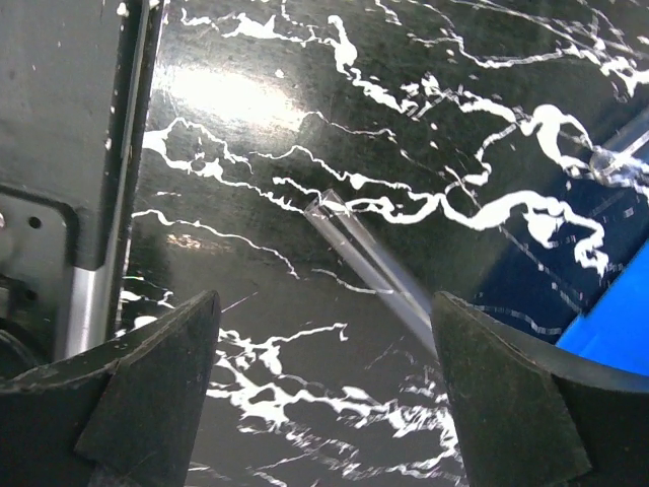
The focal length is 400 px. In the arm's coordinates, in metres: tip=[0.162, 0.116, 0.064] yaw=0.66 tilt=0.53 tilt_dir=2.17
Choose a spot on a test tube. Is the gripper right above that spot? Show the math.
Test tube: at (328, 213)
Where the gripper would land: (321, 248)
Gap right in the image ≈ 0.003 m
Gap up in the image ≈ 0.018 m
Image right, in the arm's axes = (cos(yaw), sin(yaw)) = (cos(0.66), sin(0.66)) = (0.790, 0.613)
Image up, in the arm's axes = (-sin(yaw), cos(yaw)) = (-0.613, 0.790)
Move = gap right · image right + gap up · image up = 0.003 · (0.790, 0.613) + 0.018 · (-0.613, 0.790) = (-0.009, 0.016) m
Goal = tip + move = (0.162, 0.116) + (-0.009, 0.016) = (0.153, 0.132) m
Distance to move = √((-0.009)² + 0.016²) = 0.018 m
Lined up (within 0.02 m)? 0.018 < 0.02, so yes
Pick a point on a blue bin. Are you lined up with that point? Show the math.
Blue bin: at (609, 337)
Where the gripper would land: (321, 248)
Gap right in the image ≈ 0.142 m
Gap up in the image ≈ -0.041 m
Image right, in the arm's axes = (cos(yaw), sin(yaw)) = (cos(0.66), sin(0.66)) = (0.790, 0.613)
Image up, in the arm's axes = (-sin(yaw), cos(yaw)) = (-0.613, 0.790)
Move = gap right · image right + gap up · image up = 0.142 · (0.790, 0.613) + (-0.041) · (-0.613, 0.790) = (0.137, 0.055) m
Goal = tip + move = (0.162, 0.116) + (0.137, 0.055) = (0.299, 0.171) m
Distance to move = √(0.137² + 0.055²) = 0.148 m
Lined up (within 0.02 m)? 0.148 ≥ 0.02, so no
